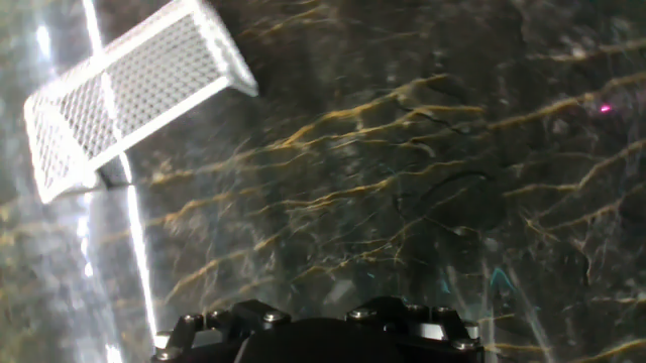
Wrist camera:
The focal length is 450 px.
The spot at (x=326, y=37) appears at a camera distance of 268 millimeters.
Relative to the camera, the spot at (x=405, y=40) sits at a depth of 266 millimeters.
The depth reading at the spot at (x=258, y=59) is 271 millimeters.
